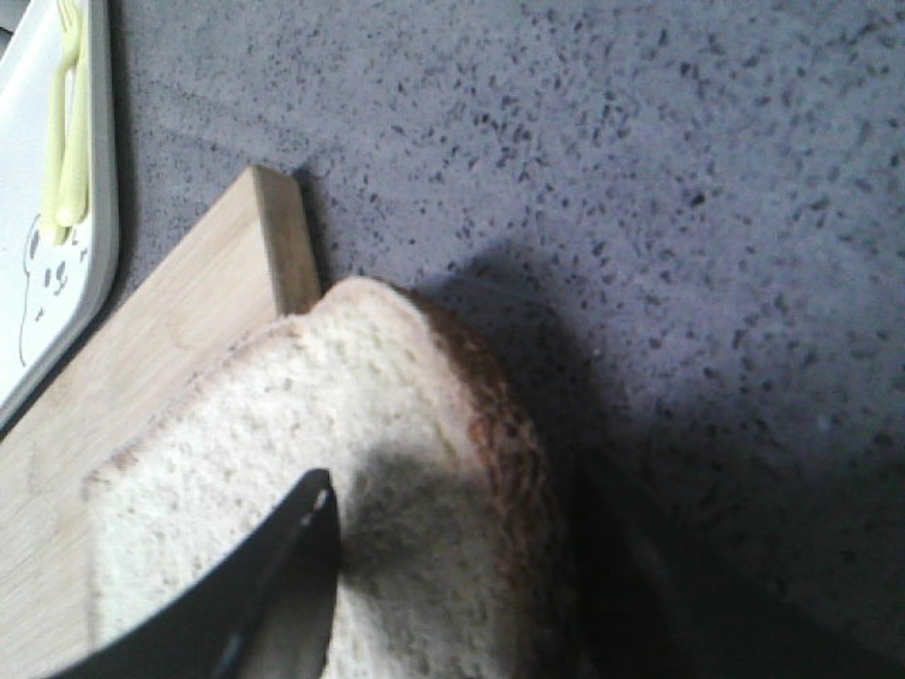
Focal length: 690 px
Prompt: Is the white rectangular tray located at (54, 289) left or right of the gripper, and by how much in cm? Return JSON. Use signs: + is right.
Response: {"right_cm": -20.1}

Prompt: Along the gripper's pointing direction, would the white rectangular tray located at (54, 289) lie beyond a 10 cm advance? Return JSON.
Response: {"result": true}

